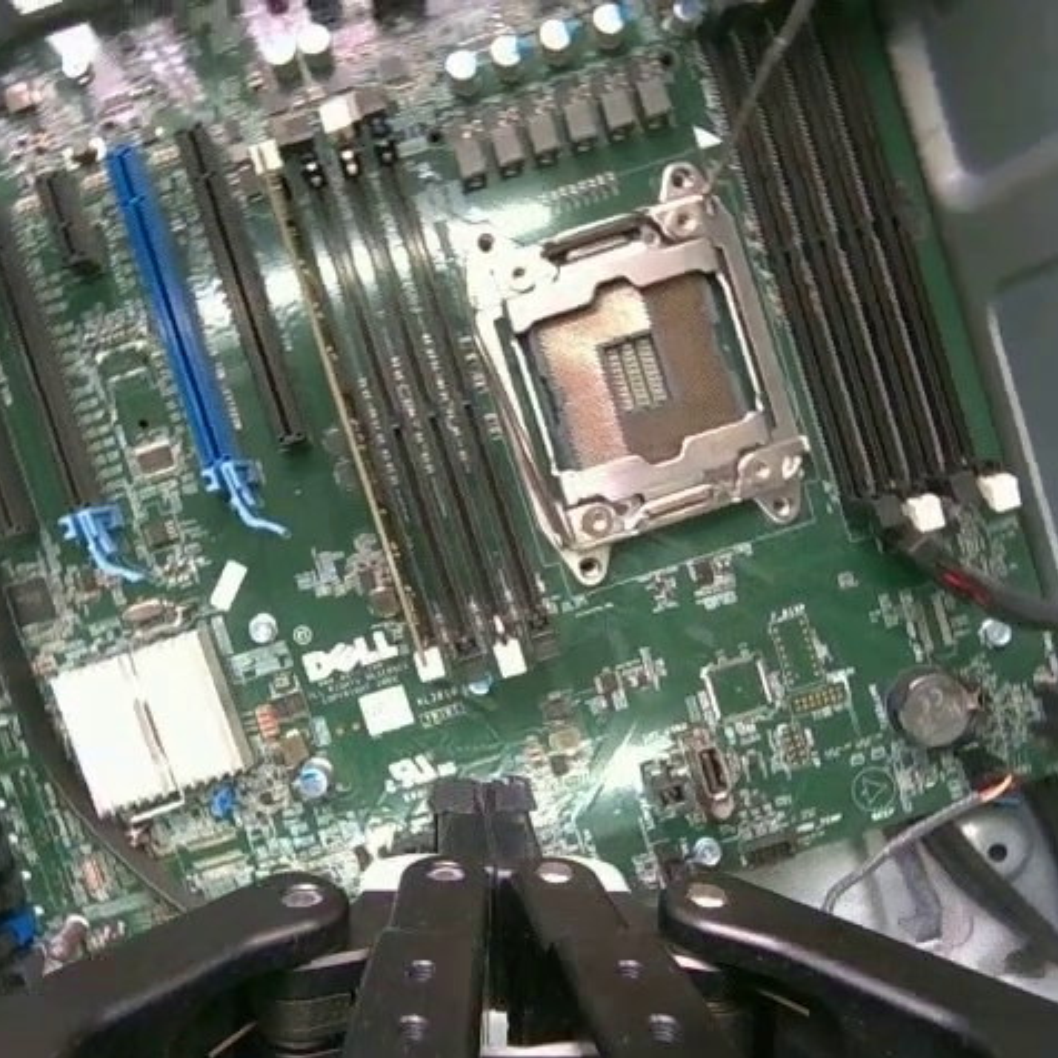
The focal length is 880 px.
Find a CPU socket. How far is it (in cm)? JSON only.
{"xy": [625, 334], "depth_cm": 24.0}
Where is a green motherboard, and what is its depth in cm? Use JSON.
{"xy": [378, 605], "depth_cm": 24.7}
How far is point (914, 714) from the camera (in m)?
0.240
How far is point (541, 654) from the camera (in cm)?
22.9
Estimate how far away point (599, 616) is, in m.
0.247
